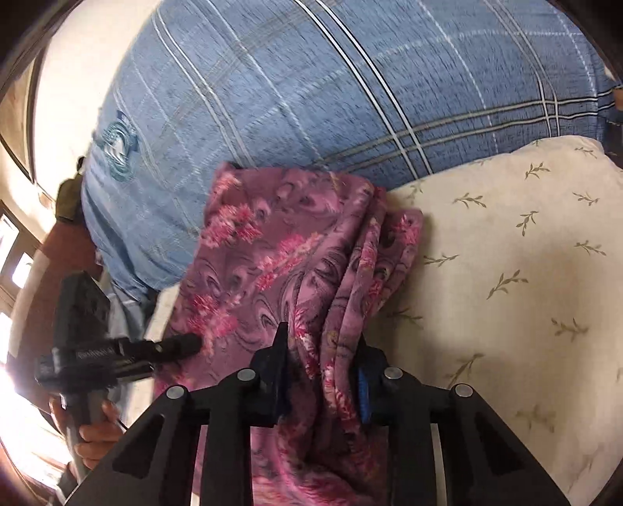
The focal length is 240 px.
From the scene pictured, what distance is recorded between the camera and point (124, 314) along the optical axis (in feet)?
1.614

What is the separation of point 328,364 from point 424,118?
0.194 m

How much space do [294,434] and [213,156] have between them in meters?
0.279

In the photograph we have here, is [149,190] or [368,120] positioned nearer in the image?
[368,120]

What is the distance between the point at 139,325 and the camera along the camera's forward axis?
489mm

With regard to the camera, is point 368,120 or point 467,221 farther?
point 368,120

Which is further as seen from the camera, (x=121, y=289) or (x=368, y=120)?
(x=121, y=289)

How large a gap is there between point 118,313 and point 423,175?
74.0 cm

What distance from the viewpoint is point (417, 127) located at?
0.535 ft

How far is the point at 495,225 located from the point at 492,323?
6.7 centimetres

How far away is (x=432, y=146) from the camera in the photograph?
0.169 meters

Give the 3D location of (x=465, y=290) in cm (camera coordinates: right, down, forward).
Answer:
(8.8, 1.5, 11.9)

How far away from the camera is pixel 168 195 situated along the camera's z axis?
0.993 feet

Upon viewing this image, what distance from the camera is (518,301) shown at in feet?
0.308

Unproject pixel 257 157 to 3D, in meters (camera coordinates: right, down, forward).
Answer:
(-0.061, -0.113, 0.230)

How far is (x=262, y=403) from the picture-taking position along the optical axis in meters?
0.065

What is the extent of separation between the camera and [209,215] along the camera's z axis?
216mm

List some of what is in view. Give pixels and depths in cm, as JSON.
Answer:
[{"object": "blue plaid pillow", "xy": [312, 86], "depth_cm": 16.7}]
